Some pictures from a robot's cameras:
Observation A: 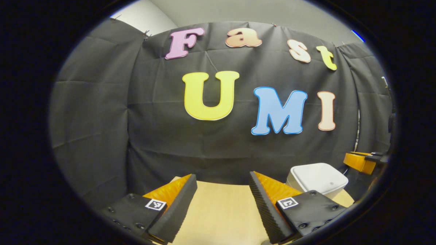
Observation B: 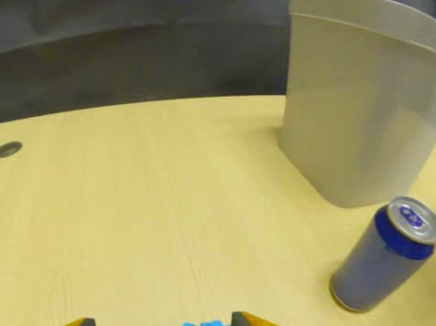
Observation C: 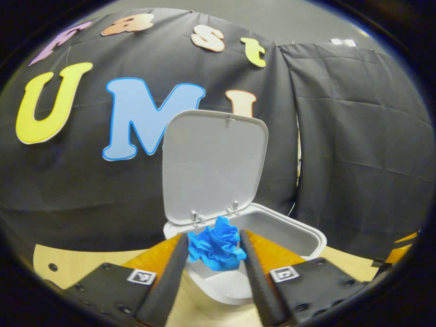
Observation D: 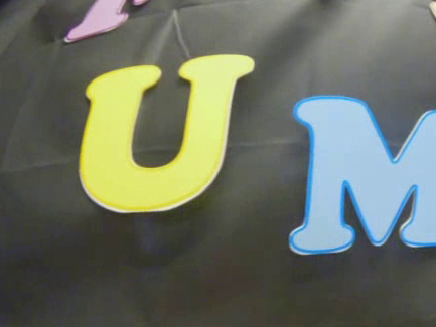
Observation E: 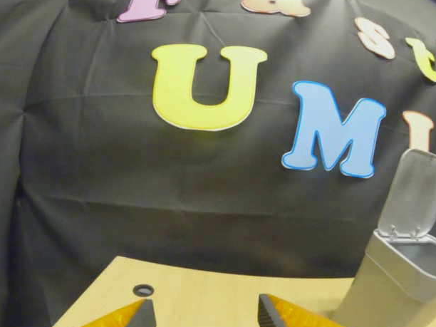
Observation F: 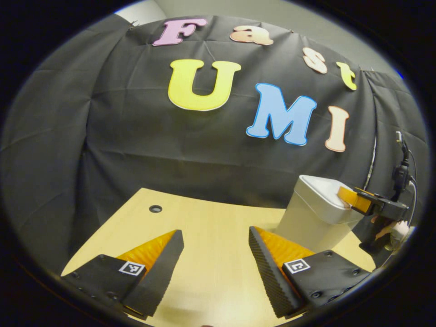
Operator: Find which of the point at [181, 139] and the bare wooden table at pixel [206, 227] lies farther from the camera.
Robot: the point at [181, 139]
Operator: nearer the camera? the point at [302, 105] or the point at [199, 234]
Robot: the point at [199, 234]
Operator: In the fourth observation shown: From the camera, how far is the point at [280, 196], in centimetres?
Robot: 59.5 cm
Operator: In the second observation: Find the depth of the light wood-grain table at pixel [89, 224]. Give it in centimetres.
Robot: 30.3 cm
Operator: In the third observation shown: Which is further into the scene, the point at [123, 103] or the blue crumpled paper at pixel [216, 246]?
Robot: the point at [123, 103]
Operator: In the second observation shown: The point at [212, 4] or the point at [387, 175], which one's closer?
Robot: the point at [387, 175]
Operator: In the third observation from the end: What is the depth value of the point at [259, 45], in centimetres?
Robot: 69.9 cm
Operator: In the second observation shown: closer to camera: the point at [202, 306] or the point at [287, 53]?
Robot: the point at [202, 306]
